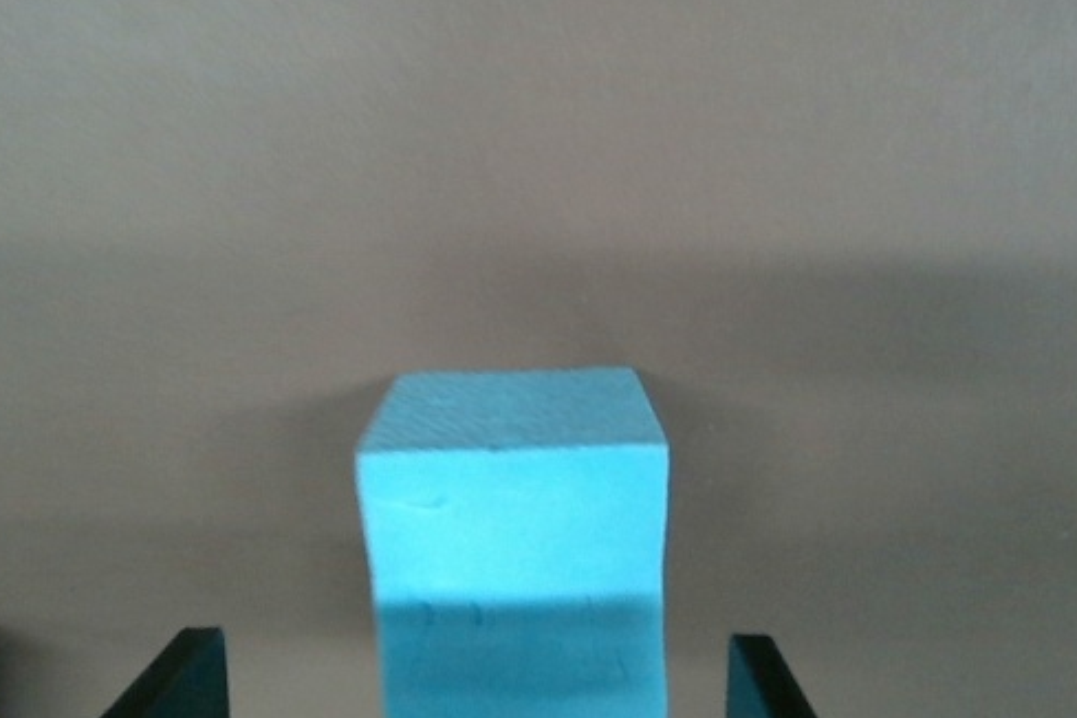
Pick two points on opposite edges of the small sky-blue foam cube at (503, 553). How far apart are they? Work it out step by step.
Real size ≈ 5.6 cm
Edges: (370, 557), (663, 550)
Size in the image = √((663 − 370)² + (557 − 550)²) = 293 px
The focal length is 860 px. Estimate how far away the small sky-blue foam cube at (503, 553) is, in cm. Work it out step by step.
Depth = focal length × real size / size in the image = 860 × 5.6 / 293 = 16.4 cm
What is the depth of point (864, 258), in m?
0.21
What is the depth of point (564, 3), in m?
0.19
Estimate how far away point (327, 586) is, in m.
0.23
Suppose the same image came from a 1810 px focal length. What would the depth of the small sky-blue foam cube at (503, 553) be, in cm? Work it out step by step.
Depth = focal length × real size / size in the image = 1810 × 5.6 / 293 = 34.6 cm
